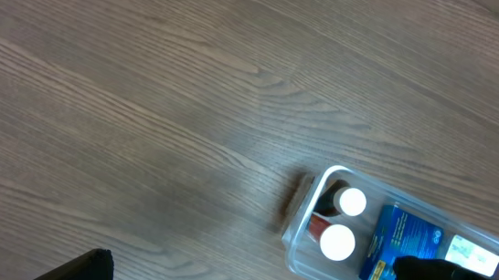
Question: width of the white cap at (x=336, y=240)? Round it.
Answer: 3 centimeters.

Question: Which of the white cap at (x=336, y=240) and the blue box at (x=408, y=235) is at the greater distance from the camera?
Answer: The blue box.

